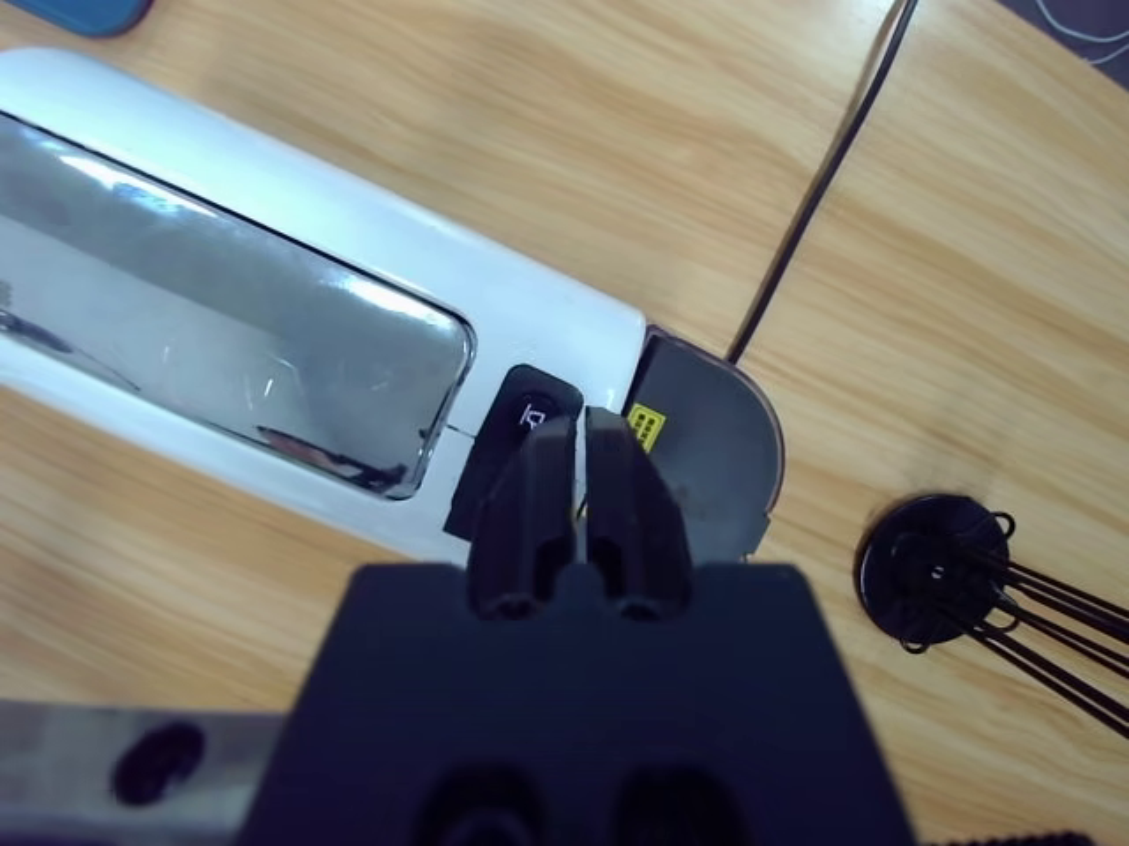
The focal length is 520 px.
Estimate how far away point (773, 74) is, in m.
0.326
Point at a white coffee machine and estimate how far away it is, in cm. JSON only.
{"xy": [231, 318], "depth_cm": 12.4}
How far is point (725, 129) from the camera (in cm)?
32.9
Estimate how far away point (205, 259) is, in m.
0.123
